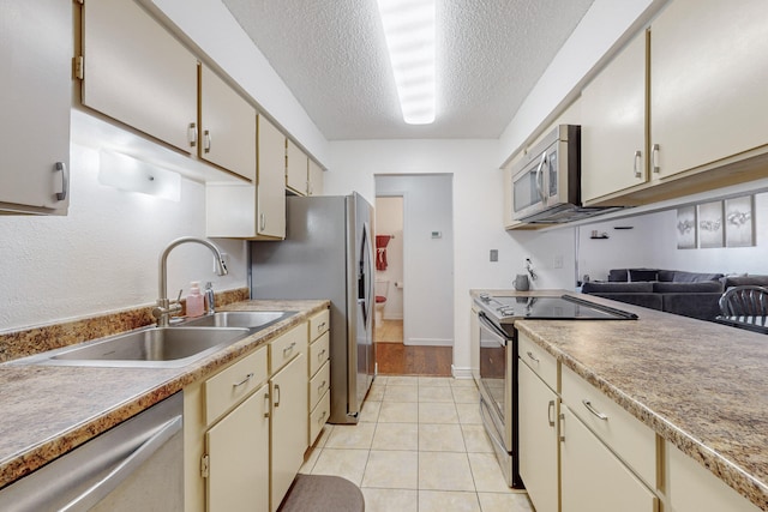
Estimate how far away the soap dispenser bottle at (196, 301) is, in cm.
174.1
